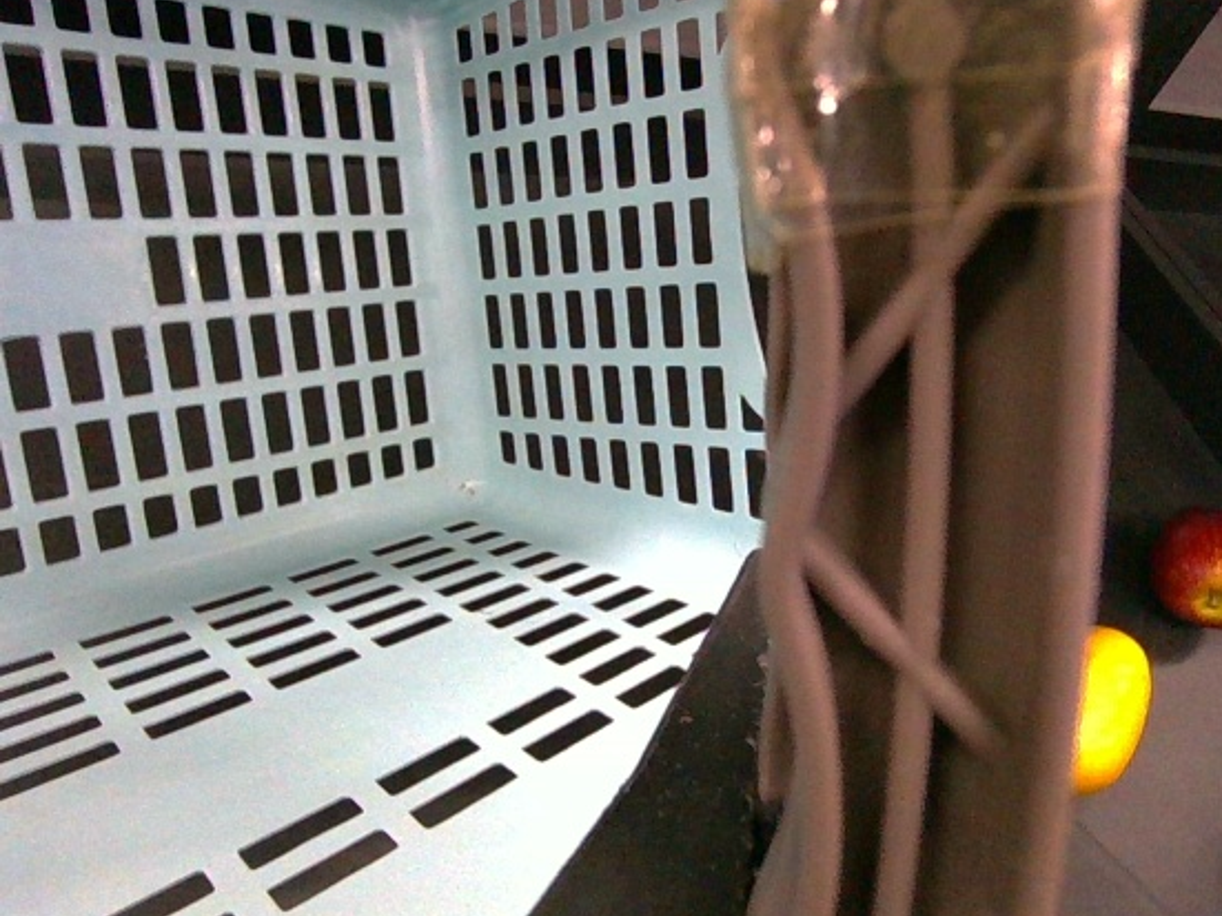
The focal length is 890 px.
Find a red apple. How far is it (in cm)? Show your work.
Position in the image: (1209, 557)
Opposite edges: (1212, 511), (1212, 626)
Apparent size = 626 − 511 = 115 px
Physical size ≈ 8.4 cm
Distance = focal length × physical size / apparent size = 890 × 8.4 / 115 = 65.0 cm
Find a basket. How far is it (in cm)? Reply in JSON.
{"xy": [382, 364], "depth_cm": 33.2}
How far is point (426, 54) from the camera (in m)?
0.322
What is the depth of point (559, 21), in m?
0.294
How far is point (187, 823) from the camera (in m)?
0.194
